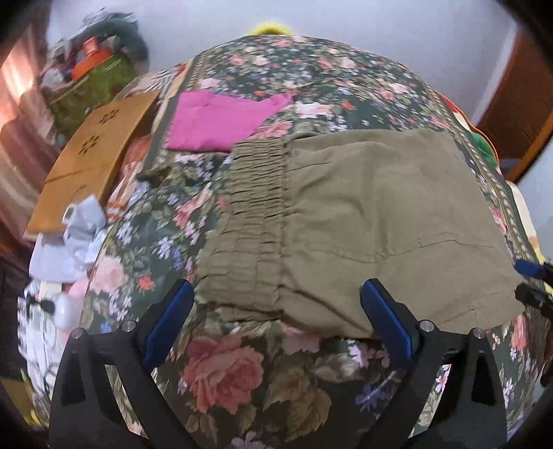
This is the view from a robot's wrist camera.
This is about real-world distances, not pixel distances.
### Determine the distance from the spot at x=229, y=338 to the spot at x=283, y=296. A rough figure will do.
roughly 5 cm

### Which one is deeper in the image, the spot at x=211, y=225 or the spot at x=283, y=296?
The spot at x=211, y=225 is the more distant one.

### how much deeper in the frame is the spot at x=306, y=178 than the spot at x=179, y=312
A rough figure will do.
About 9 cm further away.

### Which of these two is further from the camera: the spot at x=411, y=110, the spot at x=229, y=338?
the spot at x=411, y=110

### depth of the spot at x=244, y=367
A rough figure will do.
Roughly 10 cm from the viewpoint.

### Report the point-to-point distance between the spot at x=244, y=367 and the spot at x=411, y=110. A rough figure will do.
That's roughly 57 cm.

